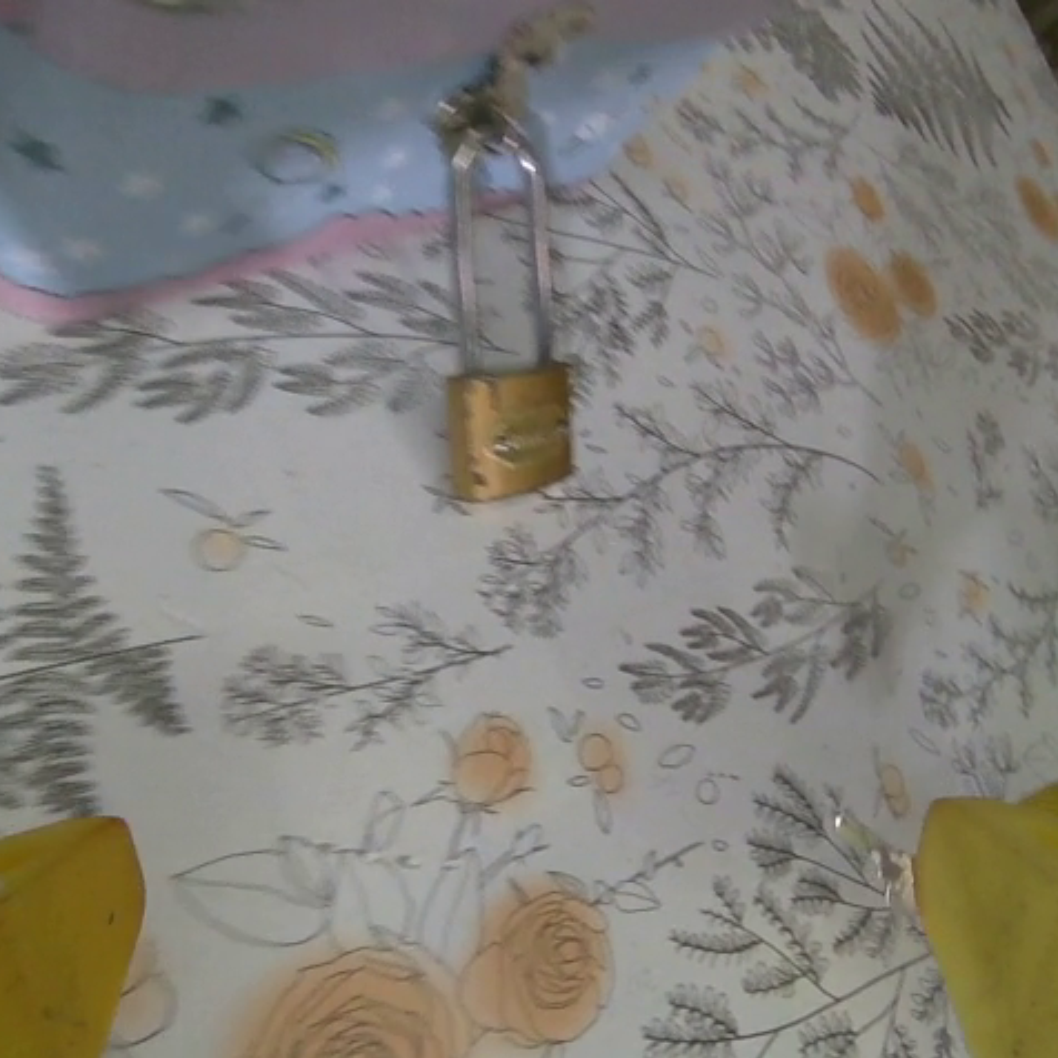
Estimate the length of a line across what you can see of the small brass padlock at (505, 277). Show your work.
Actual size ≈ 7.4 cm
Endpoints: (502, 113), (511, 493)
Size in pixels = √((511 - 502)² + (493 - 113)²) = 380 px
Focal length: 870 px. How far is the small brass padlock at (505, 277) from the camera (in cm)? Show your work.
Distance = focal length · actual size / size in pixels = 870 · 7.4 / 380 = 16.9 cm
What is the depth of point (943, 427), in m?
0.315
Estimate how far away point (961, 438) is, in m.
0.320
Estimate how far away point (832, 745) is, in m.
0.225
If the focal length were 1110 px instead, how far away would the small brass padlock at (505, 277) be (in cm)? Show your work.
Distance = focal length · actual size / size in pixels = 1110 · 7.4 / 380 = 21.6 cm
